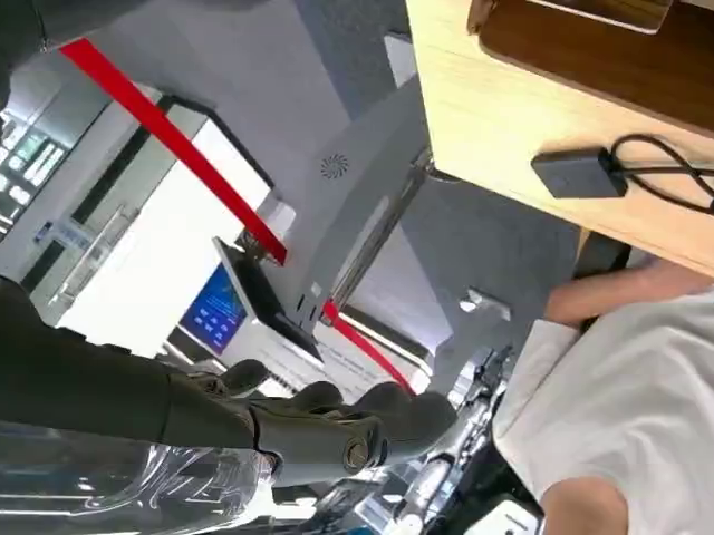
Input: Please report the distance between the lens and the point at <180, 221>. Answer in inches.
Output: about 135.8 in
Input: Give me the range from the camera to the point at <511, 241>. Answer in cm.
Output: about 261.2 cm
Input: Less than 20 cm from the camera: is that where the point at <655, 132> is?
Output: no
